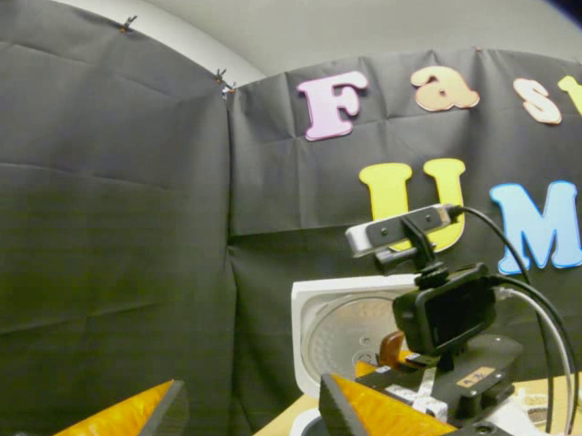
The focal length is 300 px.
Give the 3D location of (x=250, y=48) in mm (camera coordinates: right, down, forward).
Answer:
(-300, -1854, 2359)

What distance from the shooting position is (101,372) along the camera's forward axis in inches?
21.48

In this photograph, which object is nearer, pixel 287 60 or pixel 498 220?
pixel 498 220

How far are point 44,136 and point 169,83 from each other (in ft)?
1.96

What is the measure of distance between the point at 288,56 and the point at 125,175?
2.45 m

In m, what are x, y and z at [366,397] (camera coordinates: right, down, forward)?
(0.039, 0.092, 0.109)

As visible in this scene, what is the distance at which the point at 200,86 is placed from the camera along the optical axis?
1152mm

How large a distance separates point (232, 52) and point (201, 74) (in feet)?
5.21

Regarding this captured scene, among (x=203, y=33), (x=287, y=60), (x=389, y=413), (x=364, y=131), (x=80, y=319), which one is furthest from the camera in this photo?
(x=287, y=60)

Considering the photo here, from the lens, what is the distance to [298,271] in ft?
3.37

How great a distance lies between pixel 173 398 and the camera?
0.11 meters

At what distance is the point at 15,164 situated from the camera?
0.46 meters

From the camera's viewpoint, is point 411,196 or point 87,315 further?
point 411,196

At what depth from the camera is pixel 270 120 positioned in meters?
1.22

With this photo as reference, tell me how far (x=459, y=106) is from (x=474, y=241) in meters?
0.57

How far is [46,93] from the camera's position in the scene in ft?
1.74

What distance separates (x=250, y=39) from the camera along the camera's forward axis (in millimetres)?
2226

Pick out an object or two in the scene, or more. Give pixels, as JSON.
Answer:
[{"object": "spoon", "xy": [391, 349]}]
